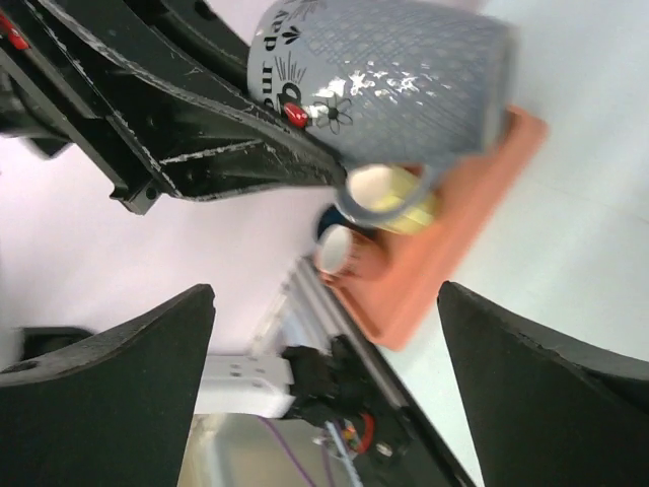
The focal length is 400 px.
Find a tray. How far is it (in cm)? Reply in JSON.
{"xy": [388, 306], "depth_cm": 56.0}
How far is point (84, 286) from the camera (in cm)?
65.9
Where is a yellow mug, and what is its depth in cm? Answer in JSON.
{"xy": [379, 187], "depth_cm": 47.5}
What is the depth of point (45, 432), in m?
0.062
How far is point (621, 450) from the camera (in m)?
0.061
